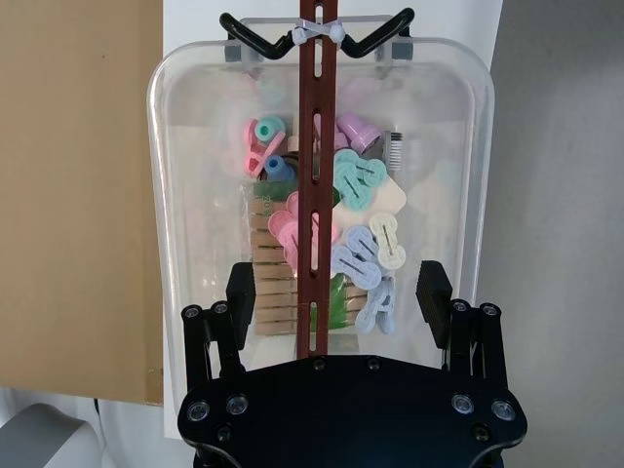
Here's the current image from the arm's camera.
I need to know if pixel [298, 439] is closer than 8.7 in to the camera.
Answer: yep
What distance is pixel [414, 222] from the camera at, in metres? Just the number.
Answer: 0.400
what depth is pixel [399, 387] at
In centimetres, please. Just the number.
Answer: 11.3
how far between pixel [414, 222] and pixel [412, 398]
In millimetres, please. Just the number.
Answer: 306
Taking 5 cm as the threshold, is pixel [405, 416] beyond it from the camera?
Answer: yep
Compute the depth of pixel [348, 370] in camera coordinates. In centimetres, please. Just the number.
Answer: 11.9
